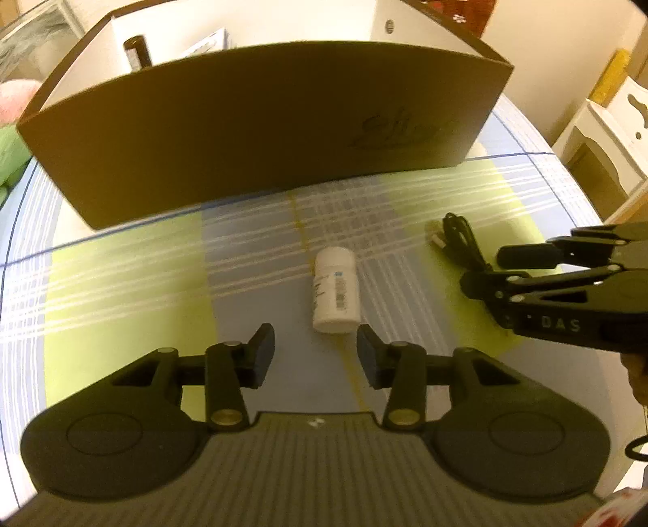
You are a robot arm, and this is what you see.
Suppose the robot wants the dark bottle at 137,51 dead centre in its view. Should it rotate the camera right or left? Answer: Left
If you read the photo like a line of English text, does the dark bottle at 137,51 come after or before the middle? Answer: Before
